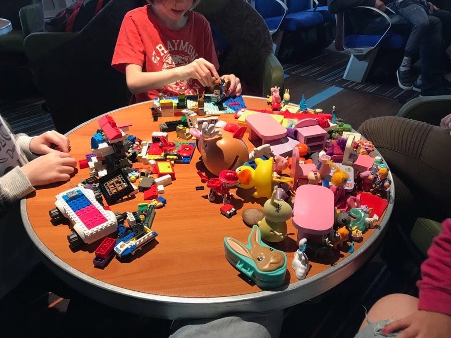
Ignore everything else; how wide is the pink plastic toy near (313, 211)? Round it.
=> ~7cm
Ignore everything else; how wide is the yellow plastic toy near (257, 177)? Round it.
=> ~7cm
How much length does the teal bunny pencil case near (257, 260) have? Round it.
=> ~11cm
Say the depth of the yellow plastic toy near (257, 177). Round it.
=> ~79cm
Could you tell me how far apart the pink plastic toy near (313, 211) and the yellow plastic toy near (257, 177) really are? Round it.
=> ~13cm
